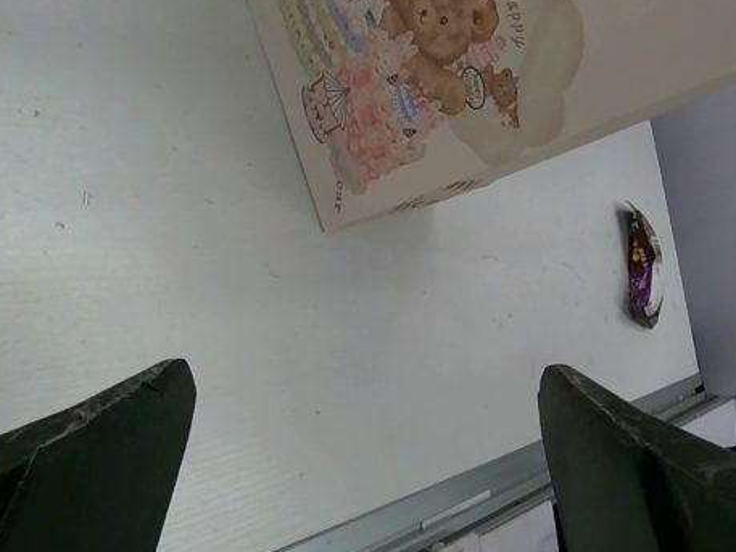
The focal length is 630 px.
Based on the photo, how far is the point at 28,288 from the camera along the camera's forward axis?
29.9 cm

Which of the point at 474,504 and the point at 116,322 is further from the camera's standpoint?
the point at 474,504

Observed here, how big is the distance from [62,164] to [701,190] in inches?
28.03

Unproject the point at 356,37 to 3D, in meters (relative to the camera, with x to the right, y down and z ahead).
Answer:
(-0.006, -0.125, 0.337)

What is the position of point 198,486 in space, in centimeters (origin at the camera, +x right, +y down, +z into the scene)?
(-9.0, 11.2, 33.3)

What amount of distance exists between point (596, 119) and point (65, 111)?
10.06 inches

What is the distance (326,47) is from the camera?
1.175 ft

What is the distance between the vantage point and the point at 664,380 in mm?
665

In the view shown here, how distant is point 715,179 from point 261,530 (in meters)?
0.671

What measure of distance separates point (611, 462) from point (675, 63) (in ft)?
0.645

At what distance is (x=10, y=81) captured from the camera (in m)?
0.310

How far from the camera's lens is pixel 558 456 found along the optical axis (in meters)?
0.130

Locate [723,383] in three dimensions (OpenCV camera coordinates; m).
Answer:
(0.440, 0.133, 0.757)

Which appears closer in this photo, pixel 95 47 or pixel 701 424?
pixel 95 47

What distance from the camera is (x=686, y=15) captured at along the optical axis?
0.754 feet

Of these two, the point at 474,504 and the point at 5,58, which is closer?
the point at 5,58

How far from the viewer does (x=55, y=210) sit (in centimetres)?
31.3

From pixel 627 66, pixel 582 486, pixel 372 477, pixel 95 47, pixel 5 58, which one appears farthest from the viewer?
pixel 372 477

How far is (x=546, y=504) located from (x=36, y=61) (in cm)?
46.5

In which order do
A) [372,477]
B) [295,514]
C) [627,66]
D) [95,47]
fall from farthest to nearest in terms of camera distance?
[372,477]
[295,514]
[95,47]
[627,66]

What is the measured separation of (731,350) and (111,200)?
720 millimetres

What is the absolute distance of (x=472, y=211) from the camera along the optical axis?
1.675 ft

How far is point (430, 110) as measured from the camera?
1.056 ft
